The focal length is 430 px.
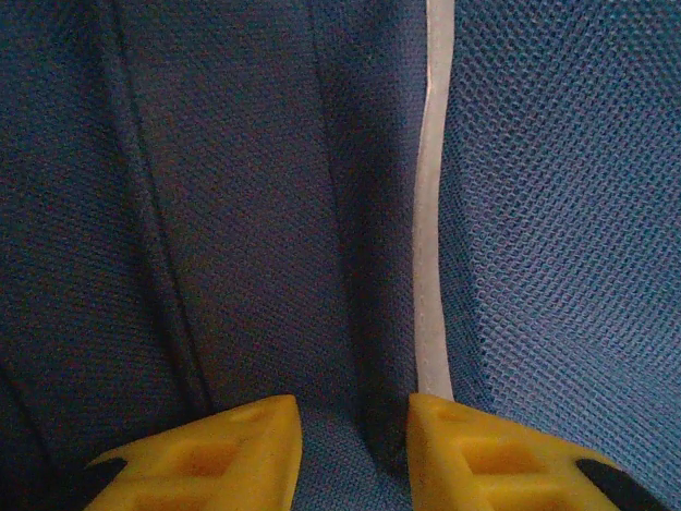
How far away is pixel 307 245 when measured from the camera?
9.2cm

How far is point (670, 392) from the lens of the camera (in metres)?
0.102

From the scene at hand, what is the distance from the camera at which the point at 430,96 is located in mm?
88

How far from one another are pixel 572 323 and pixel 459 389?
1.20 inches

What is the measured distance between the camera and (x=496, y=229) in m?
0.094

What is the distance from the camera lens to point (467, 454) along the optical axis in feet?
0.231

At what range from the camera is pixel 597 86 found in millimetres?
87

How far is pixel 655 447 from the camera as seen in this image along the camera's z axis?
102 mm

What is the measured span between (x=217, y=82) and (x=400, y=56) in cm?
3.6

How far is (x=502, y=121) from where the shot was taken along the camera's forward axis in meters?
0.088

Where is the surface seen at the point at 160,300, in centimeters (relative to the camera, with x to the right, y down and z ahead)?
(-3.6, 0.9, 8.5)

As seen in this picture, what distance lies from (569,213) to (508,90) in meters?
0.030

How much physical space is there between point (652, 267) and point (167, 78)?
11.0cm

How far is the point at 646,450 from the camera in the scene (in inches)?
4.00

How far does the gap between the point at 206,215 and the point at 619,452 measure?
0.108 m

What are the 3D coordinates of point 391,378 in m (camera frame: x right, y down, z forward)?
(0.012, 0.028, 0.097)

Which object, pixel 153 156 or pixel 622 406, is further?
pixel 622 406

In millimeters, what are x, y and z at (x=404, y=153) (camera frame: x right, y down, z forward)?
(13, -21, 89)
